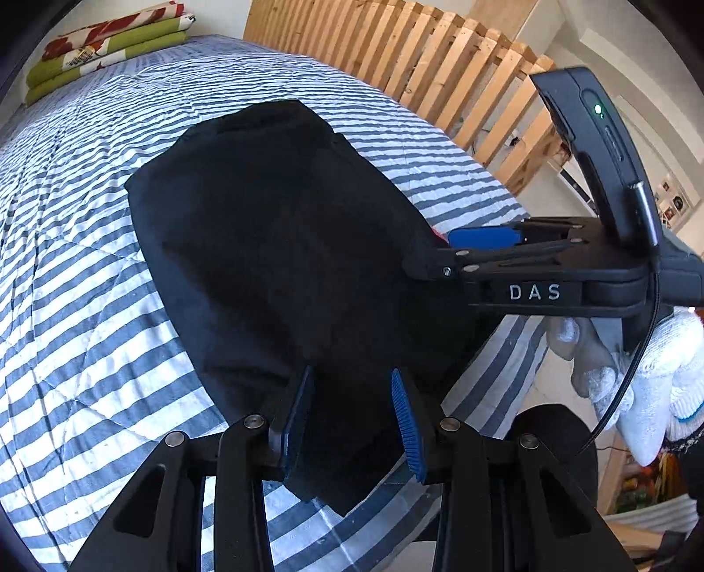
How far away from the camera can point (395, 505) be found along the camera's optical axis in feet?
0.380

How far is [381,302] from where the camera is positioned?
0.135 meters

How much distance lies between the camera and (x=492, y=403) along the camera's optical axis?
0.165 meters

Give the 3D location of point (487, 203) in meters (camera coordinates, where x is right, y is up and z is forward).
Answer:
(0.185, 0.138, 0.330)

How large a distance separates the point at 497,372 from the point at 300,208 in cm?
17.3

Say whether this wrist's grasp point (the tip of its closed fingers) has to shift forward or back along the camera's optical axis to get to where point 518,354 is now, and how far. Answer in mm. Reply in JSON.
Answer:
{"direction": "forward", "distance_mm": 63}

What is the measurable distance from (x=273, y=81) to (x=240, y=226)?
44.4 centimetres

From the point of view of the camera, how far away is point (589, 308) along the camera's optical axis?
6.8 cm

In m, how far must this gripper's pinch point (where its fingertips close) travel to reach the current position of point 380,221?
0.087

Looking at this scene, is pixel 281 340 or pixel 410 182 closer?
pixel 281 340

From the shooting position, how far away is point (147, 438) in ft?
0.326

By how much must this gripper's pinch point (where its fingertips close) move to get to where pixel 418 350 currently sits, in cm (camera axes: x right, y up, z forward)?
(3.2, 1.1, 0.1)

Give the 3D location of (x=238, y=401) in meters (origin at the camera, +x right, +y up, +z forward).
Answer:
(-0.048, -0.042, 0.104)

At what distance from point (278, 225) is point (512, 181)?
458 mm

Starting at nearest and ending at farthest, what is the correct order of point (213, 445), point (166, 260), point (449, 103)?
point (213, 445) < point (166, 260) < point (449, 103)

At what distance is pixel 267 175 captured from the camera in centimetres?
14.1

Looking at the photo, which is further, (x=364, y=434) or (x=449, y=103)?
(x=449, y=103)

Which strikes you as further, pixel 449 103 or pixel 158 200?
pixel 449 103

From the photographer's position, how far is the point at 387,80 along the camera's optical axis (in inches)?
19.38

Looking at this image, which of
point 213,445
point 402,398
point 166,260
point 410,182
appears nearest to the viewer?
point 213,445

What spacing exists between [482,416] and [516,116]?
1.512ft

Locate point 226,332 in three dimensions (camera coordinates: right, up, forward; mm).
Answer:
(-56, -13, 113)

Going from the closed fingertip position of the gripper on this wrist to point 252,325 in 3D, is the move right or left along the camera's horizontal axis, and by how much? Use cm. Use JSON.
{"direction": "left", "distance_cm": 4.4}

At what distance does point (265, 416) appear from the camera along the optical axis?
78 mm

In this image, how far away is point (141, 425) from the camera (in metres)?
0.101

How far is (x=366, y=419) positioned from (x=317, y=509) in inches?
2.36

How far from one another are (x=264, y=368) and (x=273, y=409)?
31mm
